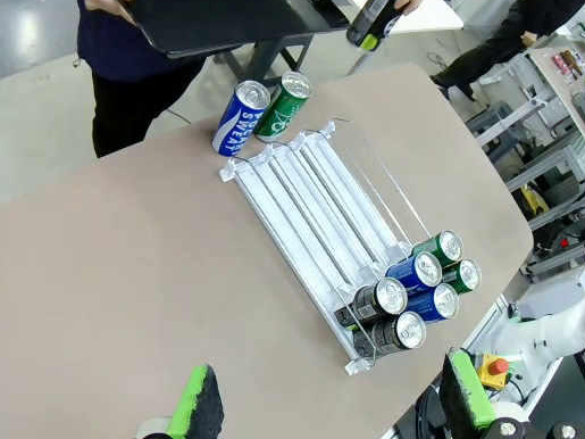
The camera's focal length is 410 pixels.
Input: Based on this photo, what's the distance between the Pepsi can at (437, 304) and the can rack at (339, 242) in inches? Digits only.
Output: 7.9
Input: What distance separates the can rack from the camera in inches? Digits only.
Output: 26.8
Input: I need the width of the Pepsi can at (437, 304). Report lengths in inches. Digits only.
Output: 1.7
